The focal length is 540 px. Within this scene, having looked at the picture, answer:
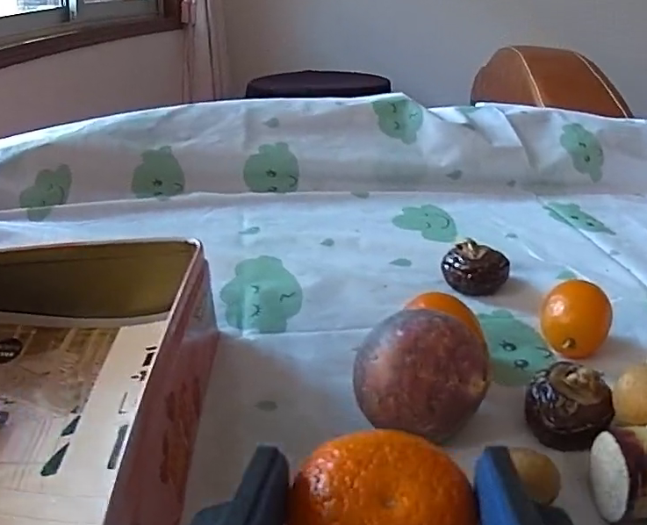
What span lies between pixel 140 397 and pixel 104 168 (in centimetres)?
31.9

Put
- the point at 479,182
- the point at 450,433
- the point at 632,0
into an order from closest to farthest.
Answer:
the point at 450,433, the point at 479,182, the point at 632,0

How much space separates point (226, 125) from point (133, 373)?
0.269 m

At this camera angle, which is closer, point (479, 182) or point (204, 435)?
point (204, 435)

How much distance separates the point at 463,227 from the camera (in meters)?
0.367

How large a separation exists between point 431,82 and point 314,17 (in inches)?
25.30

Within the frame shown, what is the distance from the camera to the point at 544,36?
222.6 centimetres

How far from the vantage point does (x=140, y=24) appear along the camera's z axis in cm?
189.3

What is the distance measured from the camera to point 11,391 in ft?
0.697

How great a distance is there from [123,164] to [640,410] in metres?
0.398

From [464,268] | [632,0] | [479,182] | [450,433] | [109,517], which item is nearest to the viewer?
[109,517]

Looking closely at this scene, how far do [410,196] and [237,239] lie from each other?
14.9cm

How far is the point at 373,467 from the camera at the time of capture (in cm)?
10.8

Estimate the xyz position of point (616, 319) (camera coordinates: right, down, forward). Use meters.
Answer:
(0.156, 0.027, 0.255)

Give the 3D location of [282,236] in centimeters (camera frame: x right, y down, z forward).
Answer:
(-2.7, -1.7, 34.8)

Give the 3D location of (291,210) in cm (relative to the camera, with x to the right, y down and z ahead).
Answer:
(-2.3, -3.8, 39.0)

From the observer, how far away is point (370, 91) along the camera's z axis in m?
2.015

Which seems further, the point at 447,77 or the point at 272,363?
the point at 447,77

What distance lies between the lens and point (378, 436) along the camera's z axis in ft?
0.380

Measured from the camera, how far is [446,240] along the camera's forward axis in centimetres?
34.9

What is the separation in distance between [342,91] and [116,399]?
1925 mm

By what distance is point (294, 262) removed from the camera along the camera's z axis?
0.311 m

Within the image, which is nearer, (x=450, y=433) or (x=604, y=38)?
(x=450, y=433)
